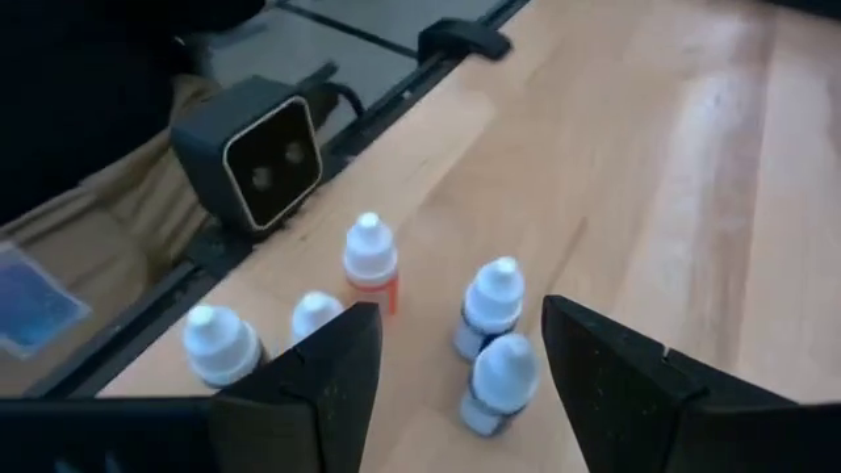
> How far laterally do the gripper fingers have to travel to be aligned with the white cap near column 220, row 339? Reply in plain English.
To line the gripper up with the white cap near column 220, row 339, it needs to move 6.2 centimetres left.
